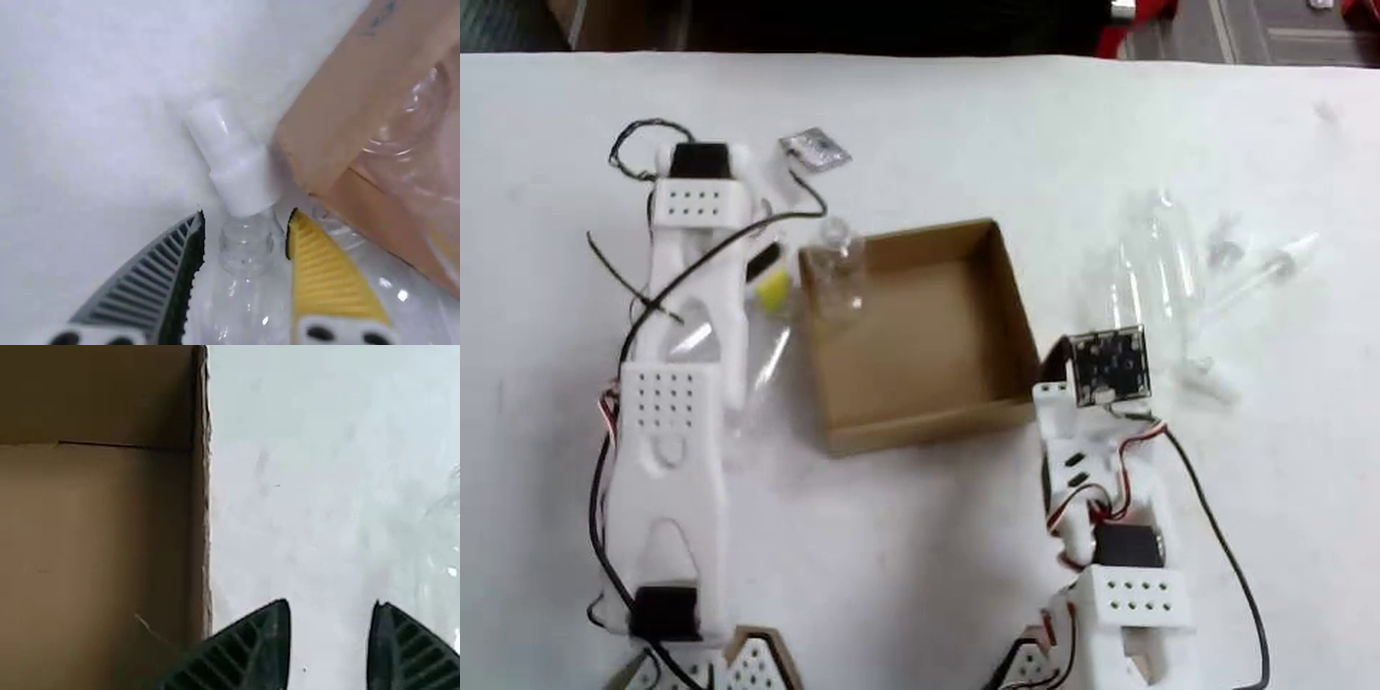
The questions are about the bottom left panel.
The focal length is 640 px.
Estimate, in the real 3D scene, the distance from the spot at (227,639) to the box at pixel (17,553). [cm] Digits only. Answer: 13.4
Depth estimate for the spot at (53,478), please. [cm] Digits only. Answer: 25.9
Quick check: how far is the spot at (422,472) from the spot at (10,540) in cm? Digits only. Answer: 17.2
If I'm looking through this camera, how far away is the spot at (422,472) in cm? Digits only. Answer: 28.3
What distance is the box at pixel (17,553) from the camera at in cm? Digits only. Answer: 23.7
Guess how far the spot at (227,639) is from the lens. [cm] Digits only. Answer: 12.5
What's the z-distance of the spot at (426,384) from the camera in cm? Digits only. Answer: 32.9
